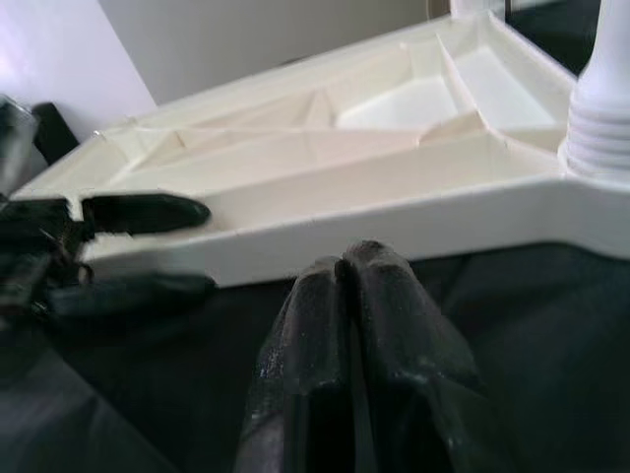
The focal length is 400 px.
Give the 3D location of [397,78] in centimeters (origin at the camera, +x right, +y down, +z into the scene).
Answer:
(7.0, -13.1, 34.3)

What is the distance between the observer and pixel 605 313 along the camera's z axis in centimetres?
13.1

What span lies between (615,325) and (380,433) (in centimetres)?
10.9

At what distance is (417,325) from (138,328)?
0.162 metres

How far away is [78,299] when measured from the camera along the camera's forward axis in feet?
0.535

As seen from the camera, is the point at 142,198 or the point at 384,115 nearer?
the point at 142,198

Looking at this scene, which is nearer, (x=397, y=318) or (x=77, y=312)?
(x=397, y=318)

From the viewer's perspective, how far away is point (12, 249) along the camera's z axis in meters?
0.163

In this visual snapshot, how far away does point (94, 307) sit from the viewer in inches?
6.51

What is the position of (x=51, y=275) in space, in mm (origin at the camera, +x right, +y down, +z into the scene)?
(-108, 18, 162)

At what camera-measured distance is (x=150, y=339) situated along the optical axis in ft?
0.610

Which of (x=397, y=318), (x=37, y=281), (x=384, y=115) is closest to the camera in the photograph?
(x=397, y=318)

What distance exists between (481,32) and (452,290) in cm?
25.6

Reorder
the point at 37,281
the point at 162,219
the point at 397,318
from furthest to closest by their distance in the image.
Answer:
the point at 162,219 > the point at 37,281 > the point at 397,318

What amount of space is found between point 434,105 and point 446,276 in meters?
0.175

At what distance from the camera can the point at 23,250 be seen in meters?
0.165

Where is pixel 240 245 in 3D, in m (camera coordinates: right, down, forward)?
(-0.035, 0.007, 0.186)

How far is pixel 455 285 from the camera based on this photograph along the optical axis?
157mm

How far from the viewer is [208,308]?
0.195 m

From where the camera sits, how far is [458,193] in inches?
5.93

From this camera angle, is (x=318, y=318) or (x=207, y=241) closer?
(x=318, y=318)

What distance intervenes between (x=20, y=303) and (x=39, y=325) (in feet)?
0.059

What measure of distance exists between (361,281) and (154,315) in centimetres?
14.4
